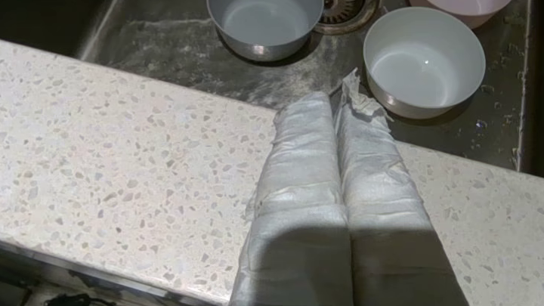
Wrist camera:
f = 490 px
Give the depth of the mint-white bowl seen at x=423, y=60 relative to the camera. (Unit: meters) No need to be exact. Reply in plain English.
The estimated depth of the mint-white bowl seen at x=423, y=60 from the camera is 0.51 m.

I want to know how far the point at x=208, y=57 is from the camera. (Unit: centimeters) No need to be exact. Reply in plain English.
From the lens, the point at x=208, y=57 is about 52 cm away.

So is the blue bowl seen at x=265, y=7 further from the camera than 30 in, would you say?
no

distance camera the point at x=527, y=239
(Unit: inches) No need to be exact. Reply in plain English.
The depth of the point at x=527, y=239 is 8 in.

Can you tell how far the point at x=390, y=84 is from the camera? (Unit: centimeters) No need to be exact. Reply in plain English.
The range from the camera to the point at x=390, y=84 is 50 cm.

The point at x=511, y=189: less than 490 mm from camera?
yes

